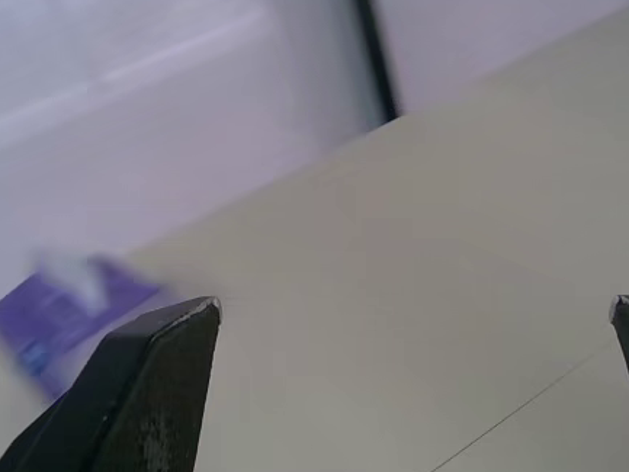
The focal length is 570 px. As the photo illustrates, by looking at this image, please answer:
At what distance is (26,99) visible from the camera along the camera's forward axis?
2.098ft

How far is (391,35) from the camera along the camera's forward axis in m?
0.81

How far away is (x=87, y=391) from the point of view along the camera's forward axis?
0.07 meters

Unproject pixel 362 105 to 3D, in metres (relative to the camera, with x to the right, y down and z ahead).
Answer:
(0.070, -0.187, 0.833)

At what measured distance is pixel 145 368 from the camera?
0.233 ft

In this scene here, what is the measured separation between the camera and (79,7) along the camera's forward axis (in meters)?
0.63

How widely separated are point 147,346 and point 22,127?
65.3 cm

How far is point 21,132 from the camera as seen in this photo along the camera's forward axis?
64.6 centimetres

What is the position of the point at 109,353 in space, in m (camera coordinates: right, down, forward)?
(-0.026, 0.015, 0.074)

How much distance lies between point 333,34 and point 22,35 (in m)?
0.37

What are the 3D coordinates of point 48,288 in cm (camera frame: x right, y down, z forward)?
(-16.8, 3.4, 38.0)

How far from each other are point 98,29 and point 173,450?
2.156 feet

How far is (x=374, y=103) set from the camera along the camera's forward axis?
83.8 centimetres

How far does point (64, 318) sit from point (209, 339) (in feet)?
1.01

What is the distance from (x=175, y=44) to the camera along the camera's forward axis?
691 mm

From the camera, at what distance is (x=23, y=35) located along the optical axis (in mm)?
621

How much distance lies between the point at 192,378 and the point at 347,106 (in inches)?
30.26
